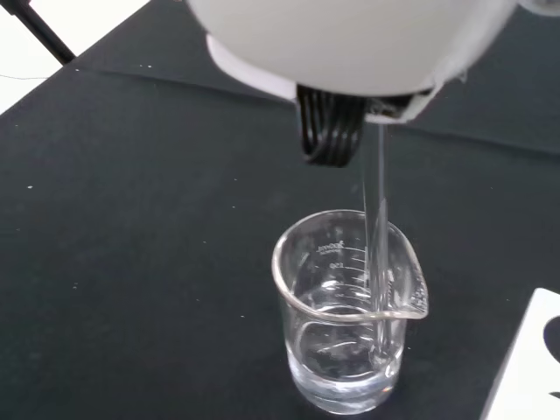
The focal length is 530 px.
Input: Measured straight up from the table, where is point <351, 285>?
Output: 45 mm
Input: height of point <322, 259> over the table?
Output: 69 mm
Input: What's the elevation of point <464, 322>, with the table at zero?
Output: 0 mm
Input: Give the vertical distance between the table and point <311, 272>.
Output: 63 mm
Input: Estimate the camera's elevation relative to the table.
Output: 295 mm
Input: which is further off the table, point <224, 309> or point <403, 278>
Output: point <403, 278>
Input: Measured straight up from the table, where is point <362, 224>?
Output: 93 mm
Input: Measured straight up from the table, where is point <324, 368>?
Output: 48 mm
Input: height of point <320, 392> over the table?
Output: 22 mm
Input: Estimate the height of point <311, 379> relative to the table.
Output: 32 mm
